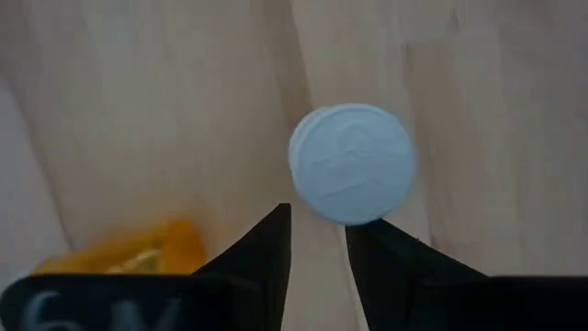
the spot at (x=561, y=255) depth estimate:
17.0 cm
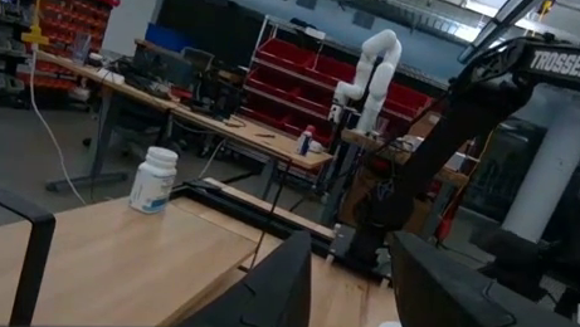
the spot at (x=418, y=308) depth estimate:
8.3 cm
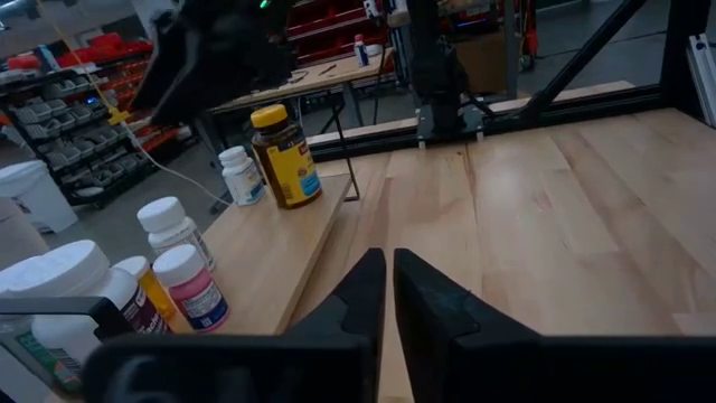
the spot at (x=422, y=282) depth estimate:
8.1 cm
